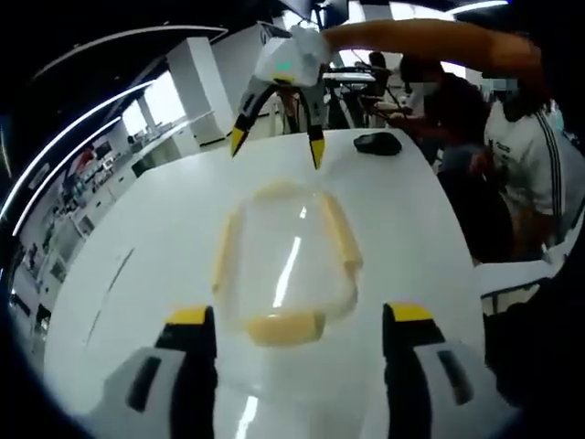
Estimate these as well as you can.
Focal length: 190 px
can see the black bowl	0.
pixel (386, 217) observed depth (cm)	22.4
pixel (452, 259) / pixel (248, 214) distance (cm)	28.4
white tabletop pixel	(154, 247)
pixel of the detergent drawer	Not in view.
